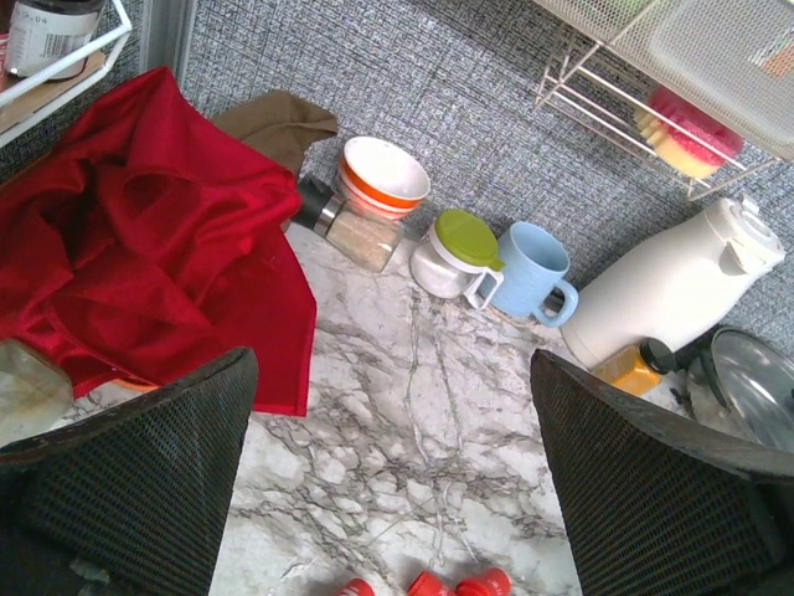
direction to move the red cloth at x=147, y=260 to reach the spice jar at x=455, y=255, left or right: right
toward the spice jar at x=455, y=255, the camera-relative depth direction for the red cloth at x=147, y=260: farther
